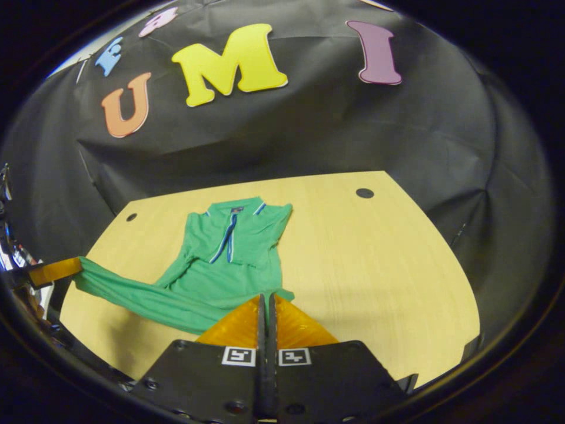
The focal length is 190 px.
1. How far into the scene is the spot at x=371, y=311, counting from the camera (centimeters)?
I'd say 25.1 cm.
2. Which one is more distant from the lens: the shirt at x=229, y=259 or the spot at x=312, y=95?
Farther: the spot at x=312, y=95
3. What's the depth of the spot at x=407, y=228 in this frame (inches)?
That's 15.1 in.
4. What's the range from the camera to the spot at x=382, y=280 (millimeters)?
Roughly 296 mm.
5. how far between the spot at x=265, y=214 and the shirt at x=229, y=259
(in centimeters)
Around 16.6 cm, point to point.
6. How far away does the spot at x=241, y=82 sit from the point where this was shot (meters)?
0.430 m.
